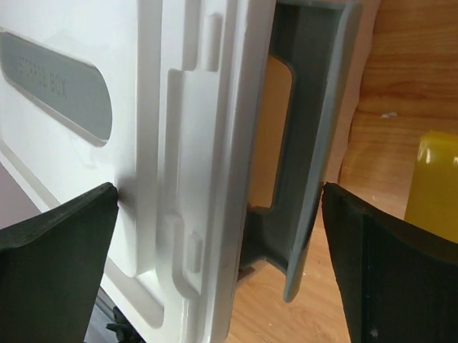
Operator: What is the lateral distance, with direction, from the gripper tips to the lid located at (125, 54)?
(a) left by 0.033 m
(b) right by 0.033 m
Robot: a
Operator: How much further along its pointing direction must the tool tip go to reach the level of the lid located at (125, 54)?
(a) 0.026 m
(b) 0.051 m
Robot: a
